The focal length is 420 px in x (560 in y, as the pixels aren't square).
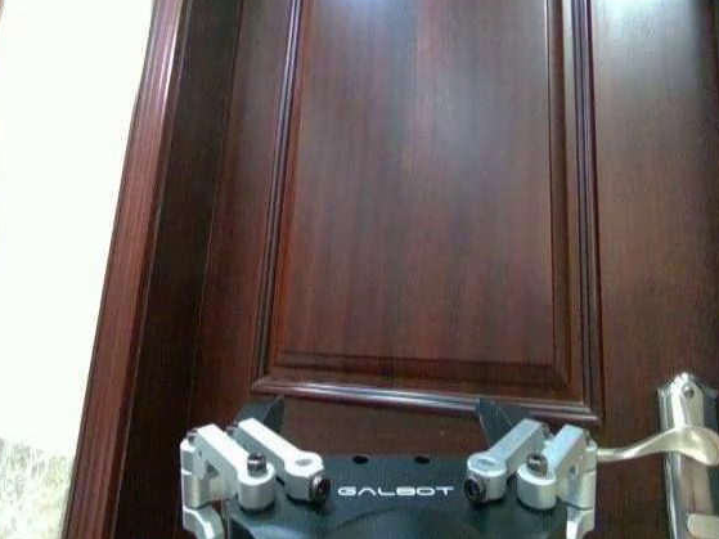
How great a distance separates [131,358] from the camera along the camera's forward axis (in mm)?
557

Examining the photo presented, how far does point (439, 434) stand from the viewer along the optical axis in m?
0.469

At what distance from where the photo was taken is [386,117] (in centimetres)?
58.9

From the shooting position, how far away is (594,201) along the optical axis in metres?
0.451

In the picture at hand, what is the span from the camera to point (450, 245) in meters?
0.511

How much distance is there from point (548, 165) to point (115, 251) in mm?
580

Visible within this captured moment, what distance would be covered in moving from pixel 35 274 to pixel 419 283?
66.8cm

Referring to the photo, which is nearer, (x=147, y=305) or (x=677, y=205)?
(x=677, y=205)

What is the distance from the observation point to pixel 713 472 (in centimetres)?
33.9

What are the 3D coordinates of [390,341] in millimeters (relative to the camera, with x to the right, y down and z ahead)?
(39, 67, 520)

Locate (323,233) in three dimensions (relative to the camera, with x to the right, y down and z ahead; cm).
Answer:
(-5.0, -3.8, 59.5)

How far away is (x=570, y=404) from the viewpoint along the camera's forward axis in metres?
0.422

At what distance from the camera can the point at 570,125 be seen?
0.479m

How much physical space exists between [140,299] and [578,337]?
1.785 feet

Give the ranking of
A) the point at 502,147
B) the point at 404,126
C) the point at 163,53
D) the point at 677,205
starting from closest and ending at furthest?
the point at 677,205 < the point at 502,147 < the point at 404,126 < the point at 163,53

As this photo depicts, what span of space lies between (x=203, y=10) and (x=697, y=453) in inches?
29.84

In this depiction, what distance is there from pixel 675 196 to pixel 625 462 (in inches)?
8.08

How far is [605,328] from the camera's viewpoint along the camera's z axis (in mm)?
422

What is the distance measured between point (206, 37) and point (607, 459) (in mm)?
695

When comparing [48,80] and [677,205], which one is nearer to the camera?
[677,205]

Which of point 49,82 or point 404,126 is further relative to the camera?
point 49,82

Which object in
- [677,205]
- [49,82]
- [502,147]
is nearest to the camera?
[677,205]

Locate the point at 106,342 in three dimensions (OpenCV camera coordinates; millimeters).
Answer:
(-343, 75, 569)
